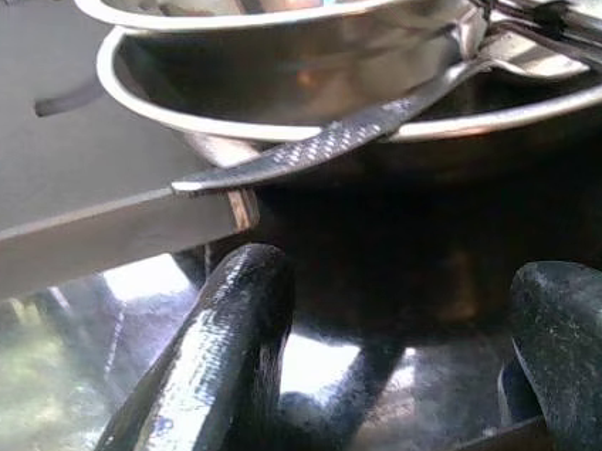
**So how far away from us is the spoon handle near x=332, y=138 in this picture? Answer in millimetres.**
The spoon handle near x=332, y=138 appears at a camera distance of 113 millimetres.

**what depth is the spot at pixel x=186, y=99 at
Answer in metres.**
The spot at pixel x=186, y=99 has a depth from the camera of 0.169 metres.

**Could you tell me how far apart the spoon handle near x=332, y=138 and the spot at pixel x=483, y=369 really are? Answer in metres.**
The straight-line distance between the spoon handle near x=332, y=138 and the spot at pixel x=483, y=369 is 0.053 metres.

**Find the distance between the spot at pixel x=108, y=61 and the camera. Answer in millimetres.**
The range from the camera to the spot at pixel x=108, y=61 is 160 millimetres.

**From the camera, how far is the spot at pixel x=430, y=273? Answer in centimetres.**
Looking through the camera, the spot at pixel x=430, y=273 is about 12.6 centimetres away.

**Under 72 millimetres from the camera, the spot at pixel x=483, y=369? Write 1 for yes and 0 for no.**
0

